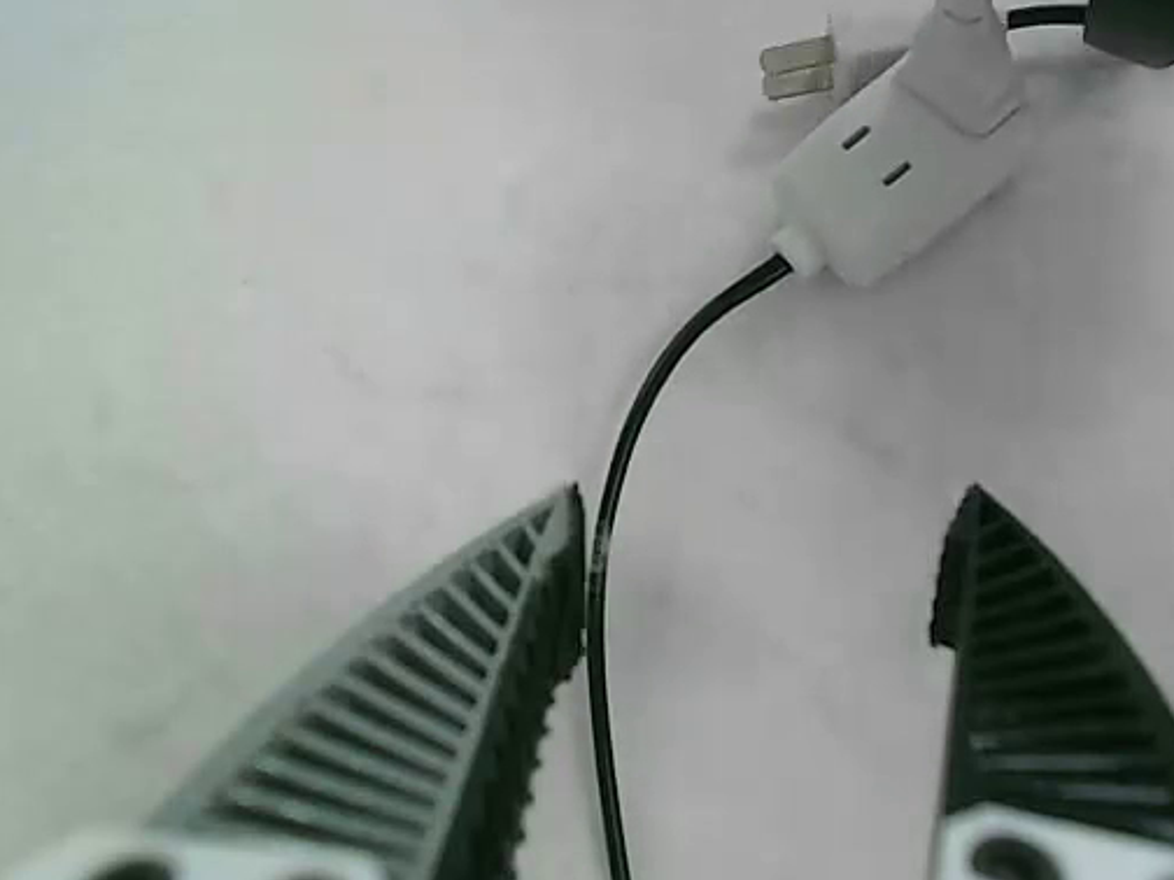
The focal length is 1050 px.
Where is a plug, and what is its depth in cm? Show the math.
Position in the image: (939, 131)
Edge pixels: (868, 86), (1000, 185)
Apparent span = √((1000 - 868)² + (185 - 86)²) = 165 px
Real span ≈ 3.3 cm
Depth = focal length × real span / apparent span = 1050 × 3.3 / 165 = 21.0 cm
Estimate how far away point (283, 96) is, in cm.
27.3
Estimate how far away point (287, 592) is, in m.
0.218
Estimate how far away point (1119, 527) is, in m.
0.185
